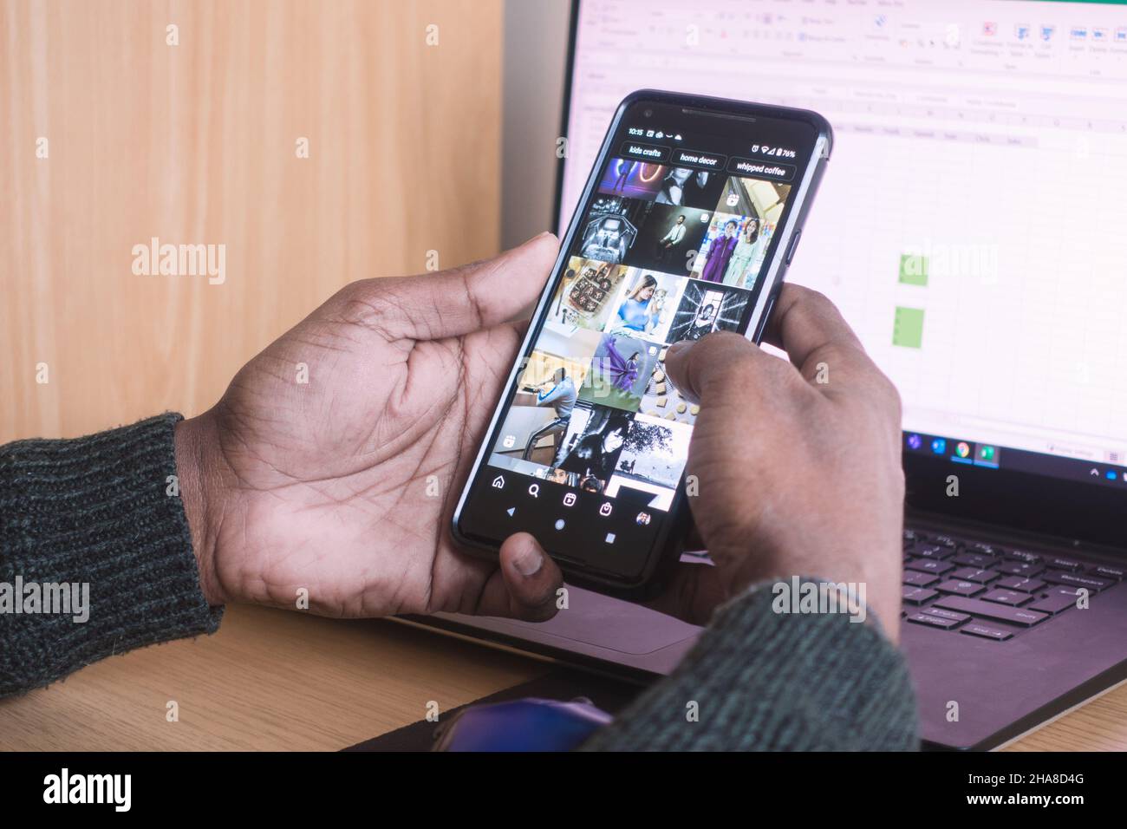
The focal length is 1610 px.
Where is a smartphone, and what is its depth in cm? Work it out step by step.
Pixel: (619, 323)
Edges: (544, 547), (740, 104)
Apparent span = sqrt((740 - 544)^2 + (547 - 104)^2) = 484 px
Physical span ≈ 16.4 cm
Distance from the camera = focal length * physical span / apparent span = 1610 * 16.4 / 484 = 54.6 cm
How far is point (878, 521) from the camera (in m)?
0.446
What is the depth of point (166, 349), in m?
0.609
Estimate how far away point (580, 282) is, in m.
0.560
